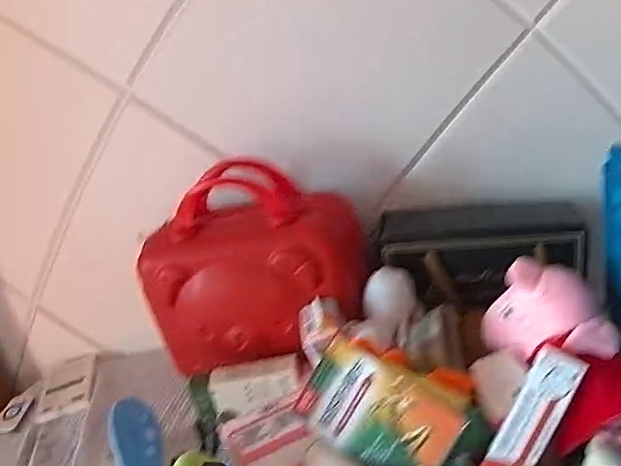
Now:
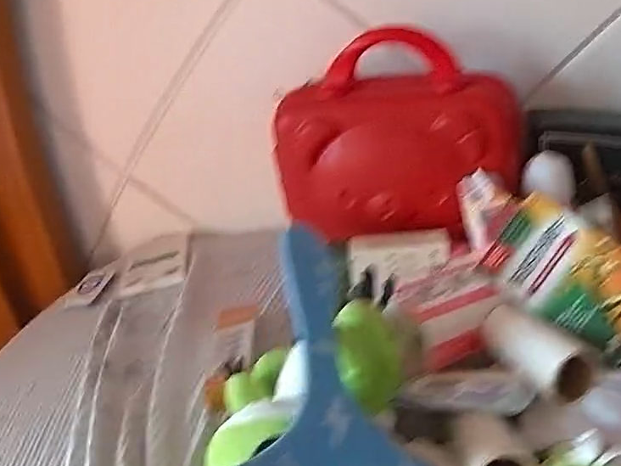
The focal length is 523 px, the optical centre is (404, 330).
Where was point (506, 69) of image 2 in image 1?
[352, 179]
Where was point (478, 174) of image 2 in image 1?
[315, 302]
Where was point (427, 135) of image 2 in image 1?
[266, 270]
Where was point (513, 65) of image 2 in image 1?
[360, 173]
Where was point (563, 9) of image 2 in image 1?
[407, 108]
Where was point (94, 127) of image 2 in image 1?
[2, 261]
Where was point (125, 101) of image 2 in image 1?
[25, 237]
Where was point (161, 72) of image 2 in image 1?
[51, 210]
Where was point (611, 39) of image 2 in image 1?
[460, 129]
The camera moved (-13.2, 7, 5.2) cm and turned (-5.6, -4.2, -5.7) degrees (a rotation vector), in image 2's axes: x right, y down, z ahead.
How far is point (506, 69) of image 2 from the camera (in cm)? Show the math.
Match in image 1: (352, 179)
Lens distortion: too large to triangulate
Depth ~ 65.3 cm
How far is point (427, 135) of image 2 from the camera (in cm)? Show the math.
Match in image 1: (266, 270)
Lens distortion: too large to triangulate
Depth ~ 53.5 cm
